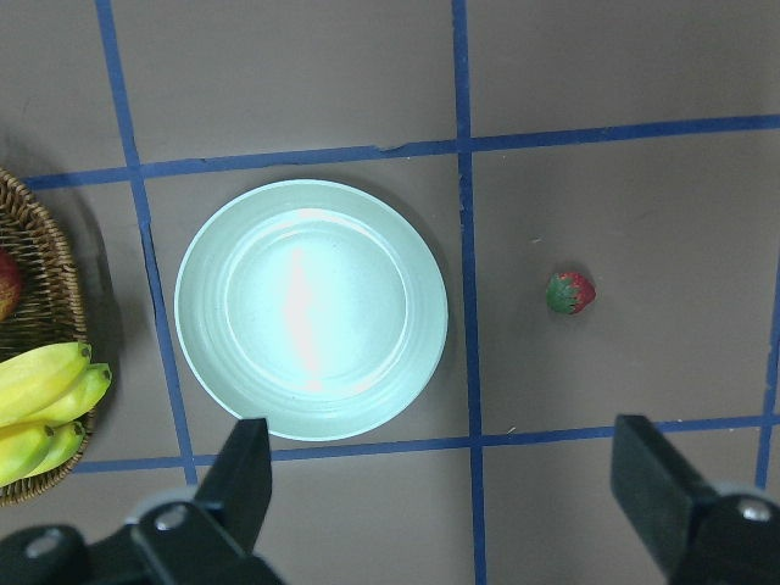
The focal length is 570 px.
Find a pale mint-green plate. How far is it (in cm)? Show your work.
Location: (310, 311)
Opposite edges: (187, 253), (436, 365)
Span in the image = √((436 - 187)² + (365 - 253)²) = 273 px
Actual span ≈ 19.7 cm
Depth = focal length × actual span / span in the image = 570 × 19.7 / 273 = 41.1 cm
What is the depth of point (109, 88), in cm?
39.7
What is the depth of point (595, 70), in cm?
39.5
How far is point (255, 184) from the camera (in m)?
0.414
